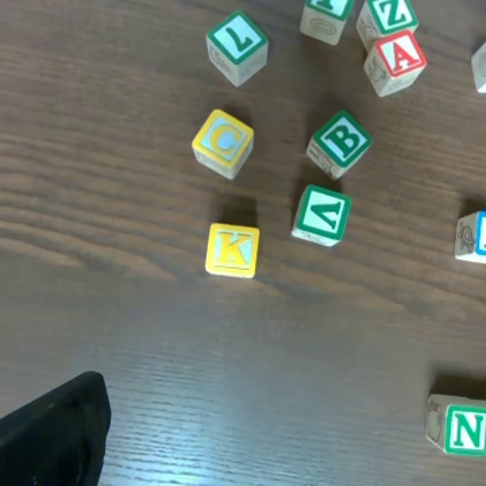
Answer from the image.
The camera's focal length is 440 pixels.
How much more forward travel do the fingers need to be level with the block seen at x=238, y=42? 24.4cm
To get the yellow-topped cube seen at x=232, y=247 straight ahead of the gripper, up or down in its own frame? down
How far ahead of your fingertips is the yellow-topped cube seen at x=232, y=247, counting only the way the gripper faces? 17.0cm
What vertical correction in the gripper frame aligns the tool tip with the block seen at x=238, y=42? up: 6.4cm
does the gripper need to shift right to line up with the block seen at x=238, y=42 no
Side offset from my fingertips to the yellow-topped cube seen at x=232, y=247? left: 4.2cm
